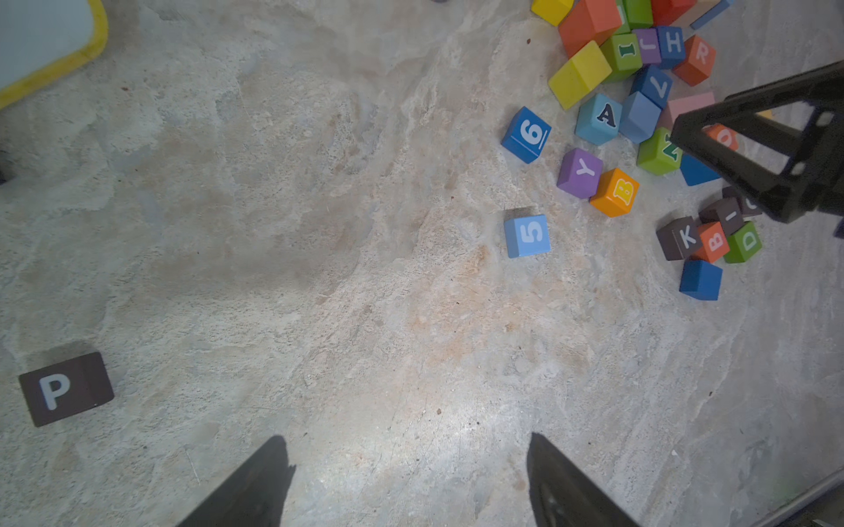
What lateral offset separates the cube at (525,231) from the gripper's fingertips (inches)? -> 3.6 in right.
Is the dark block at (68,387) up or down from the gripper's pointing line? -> Down.
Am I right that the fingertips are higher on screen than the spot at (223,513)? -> Yes.
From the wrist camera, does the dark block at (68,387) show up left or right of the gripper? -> Left.
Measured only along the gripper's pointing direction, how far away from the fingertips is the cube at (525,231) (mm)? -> 163 mm.
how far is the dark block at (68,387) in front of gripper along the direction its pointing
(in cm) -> 5.9 cm.
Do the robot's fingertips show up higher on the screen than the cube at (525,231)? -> No.
